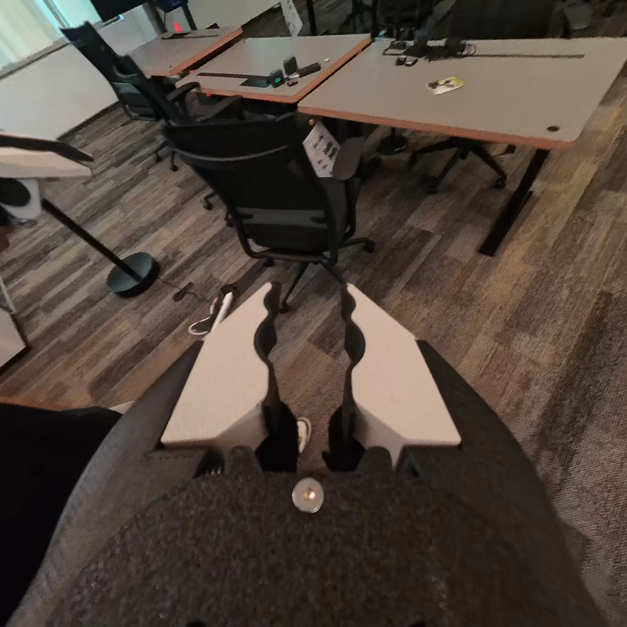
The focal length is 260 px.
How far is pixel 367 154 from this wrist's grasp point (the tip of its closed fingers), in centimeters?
244.0

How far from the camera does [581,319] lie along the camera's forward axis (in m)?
1.192

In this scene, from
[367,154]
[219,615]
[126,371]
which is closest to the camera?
[219,615]

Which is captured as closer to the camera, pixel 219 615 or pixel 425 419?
pixel 219 615

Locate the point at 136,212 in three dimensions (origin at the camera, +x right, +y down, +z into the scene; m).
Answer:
(-1.675, -0.956, 2.496)

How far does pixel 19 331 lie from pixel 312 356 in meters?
2.301

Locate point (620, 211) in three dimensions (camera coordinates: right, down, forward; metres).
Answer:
(1.662, -0.552, 1.422)

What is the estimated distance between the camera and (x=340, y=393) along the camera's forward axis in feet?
4.123

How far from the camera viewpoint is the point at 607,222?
1.403 metres

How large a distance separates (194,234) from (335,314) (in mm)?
1420

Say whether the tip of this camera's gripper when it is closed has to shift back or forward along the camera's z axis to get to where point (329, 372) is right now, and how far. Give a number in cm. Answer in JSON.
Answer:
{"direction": "forward", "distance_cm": 116.9}

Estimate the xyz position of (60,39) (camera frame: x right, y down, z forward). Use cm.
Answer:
(-346.6, -376.6, 361.0)

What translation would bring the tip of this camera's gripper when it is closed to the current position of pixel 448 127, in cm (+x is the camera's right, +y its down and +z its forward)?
(52.7, -70.9, 87.4)

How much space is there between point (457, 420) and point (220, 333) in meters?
0.080

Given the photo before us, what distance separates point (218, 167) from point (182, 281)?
1305mm

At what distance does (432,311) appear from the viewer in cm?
137.0

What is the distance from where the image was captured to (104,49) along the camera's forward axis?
2.006m

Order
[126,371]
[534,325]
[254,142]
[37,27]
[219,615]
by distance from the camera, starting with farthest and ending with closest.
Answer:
[37,27] > [126,371] > [534,325] > [254,142] > [219,615]

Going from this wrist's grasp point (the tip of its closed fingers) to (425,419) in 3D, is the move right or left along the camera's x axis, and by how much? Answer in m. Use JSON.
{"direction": "right", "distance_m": 0.029}

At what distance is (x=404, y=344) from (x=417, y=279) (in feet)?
4.962

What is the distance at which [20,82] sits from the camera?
3.505 meters

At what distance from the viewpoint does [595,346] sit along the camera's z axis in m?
1.127

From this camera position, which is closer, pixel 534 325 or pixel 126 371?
pixel 534 325

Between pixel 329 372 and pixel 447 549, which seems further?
pixel 329 372

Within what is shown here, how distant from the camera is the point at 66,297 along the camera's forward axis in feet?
6.797

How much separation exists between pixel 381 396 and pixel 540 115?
1376 millimetres

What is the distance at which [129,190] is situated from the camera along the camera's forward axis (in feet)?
9.049
